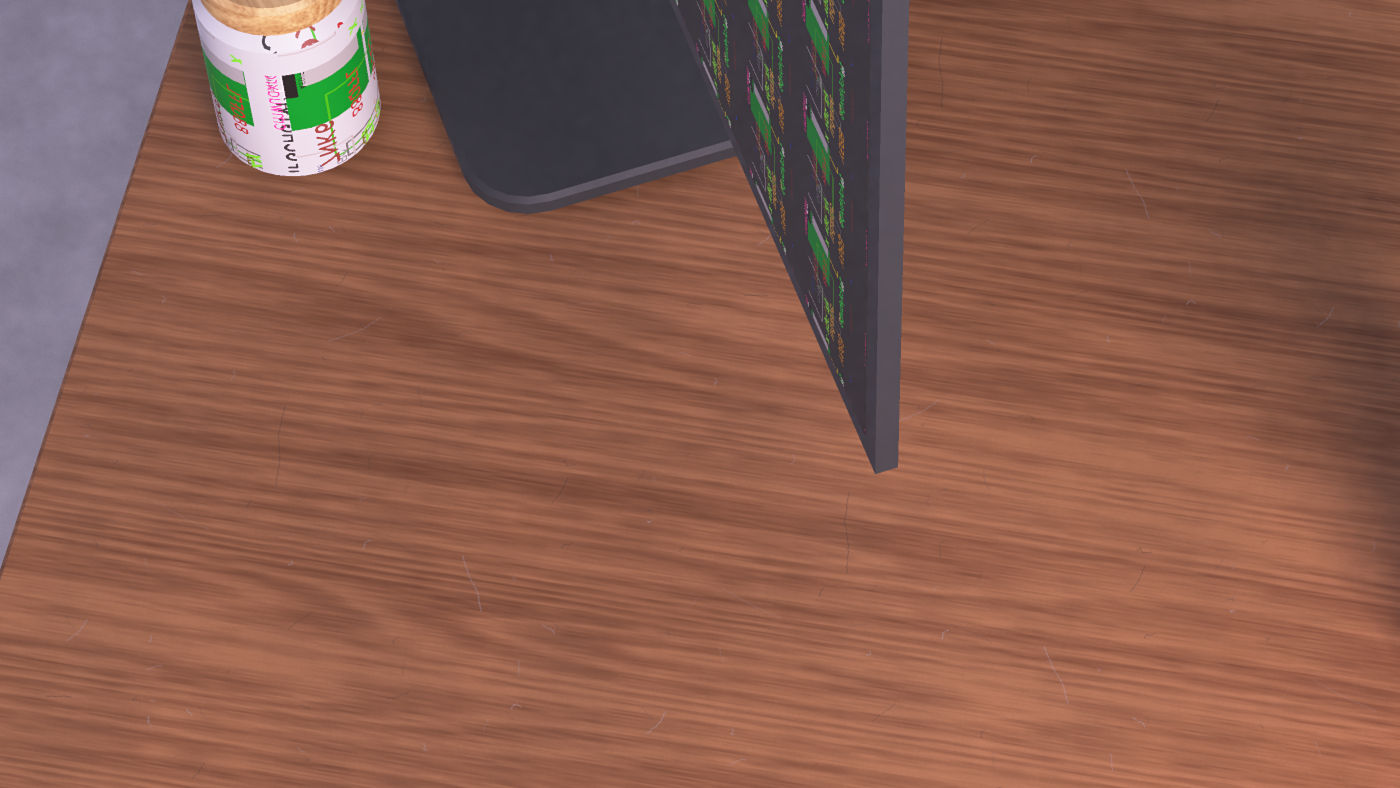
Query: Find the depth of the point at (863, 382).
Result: 1.32 meters
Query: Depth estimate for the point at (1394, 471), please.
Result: 1.43 meters
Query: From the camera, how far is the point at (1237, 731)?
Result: 1.38 meters
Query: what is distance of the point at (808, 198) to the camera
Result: 1.32 meters
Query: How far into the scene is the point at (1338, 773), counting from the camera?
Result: 1.37 meters
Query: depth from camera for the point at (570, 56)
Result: 1.53 meters
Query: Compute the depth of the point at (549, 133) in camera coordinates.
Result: 1.51 meters
